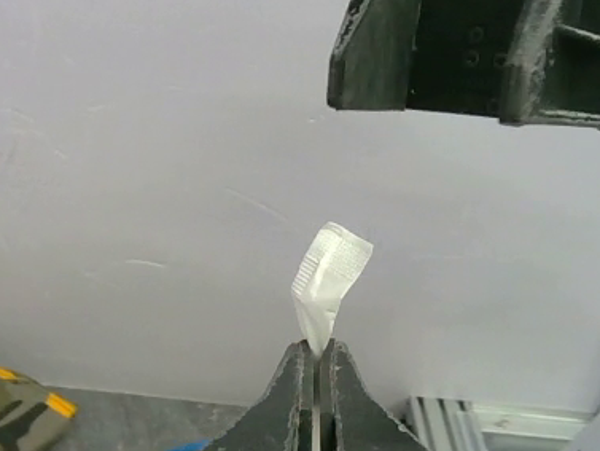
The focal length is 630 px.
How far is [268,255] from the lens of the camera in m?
0.744

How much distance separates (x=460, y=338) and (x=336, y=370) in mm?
719

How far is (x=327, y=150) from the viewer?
0.689 m

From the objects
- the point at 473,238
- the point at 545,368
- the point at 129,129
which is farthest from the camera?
the point at 545,368

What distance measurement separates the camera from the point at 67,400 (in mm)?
757

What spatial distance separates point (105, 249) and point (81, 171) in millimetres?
97

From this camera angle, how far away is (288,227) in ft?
2.386

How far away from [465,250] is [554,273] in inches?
4.75

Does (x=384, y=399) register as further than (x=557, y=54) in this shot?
Yes

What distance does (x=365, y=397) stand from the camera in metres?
0.105

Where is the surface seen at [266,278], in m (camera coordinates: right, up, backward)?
(-0.040, -0.064, -0.757)

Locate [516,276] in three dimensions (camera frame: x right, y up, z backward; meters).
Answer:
(0.268, -0.063, -0.758)

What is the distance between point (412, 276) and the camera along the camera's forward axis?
29.81 inches

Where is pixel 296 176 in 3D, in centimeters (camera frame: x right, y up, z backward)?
(-0.3, 5.4, -70.1)

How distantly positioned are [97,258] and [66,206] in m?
0.072

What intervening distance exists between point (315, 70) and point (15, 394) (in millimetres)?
483

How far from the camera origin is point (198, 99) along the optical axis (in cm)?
66.6

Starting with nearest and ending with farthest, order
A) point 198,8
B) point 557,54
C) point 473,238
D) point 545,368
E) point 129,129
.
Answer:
point 557,54 < point 198,8 < point 129,129 < point 473,238 < point 545,368

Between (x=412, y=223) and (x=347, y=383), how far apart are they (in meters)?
0.628

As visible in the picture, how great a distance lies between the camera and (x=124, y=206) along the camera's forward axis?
717mm

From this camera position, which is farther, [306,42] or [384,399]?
[384,399]

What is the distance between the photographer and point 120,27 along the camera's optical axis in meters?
0.636
